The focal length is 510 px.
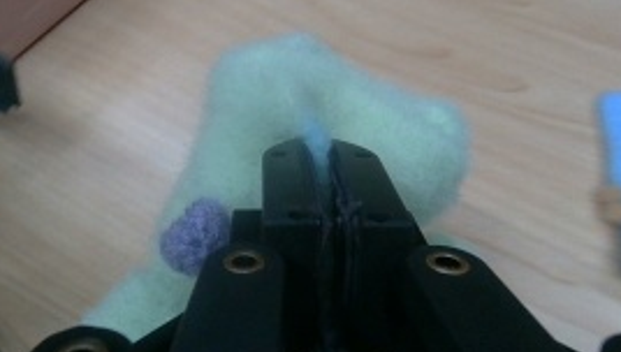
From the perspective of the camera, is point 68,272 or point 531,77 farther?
point 531,77

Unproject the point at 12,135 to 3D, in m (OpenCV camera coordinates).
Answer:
(-0.147, -0.020, 0.235)

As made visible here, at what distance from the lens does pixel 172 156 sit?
0.235 meters

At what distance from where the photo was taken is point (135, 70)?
261mm

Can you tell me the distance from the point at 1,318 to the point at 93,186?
0.066 metres

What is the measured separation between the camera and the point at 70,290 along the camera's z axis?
19.9 centimetres

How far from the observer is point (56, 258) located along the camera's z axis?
0.206 m

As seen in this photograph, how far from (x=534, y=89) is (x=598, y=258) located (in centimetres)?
9.2

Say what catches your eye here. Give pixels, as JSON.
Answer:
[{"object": "pale green mitten", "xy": [286, 93]}]

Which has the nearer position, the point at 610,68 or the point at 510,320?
the point at 510,320

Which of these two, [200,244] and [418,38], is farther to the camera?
[418,38]

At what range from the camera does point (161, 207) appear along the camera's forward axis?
0.726 ft

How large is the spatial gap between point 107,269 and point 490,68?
0.707 ft

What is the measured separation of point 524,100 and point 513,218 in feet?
0.229

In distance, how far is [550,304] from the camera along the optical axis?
0.689ft

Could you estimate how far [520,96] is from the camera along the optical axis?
0.872 ft

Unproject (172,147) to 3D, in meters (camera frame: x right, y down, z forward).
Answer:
(-0.067, -0.014, 0.238)

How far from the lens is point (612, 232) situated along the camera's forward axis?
228 millimetres
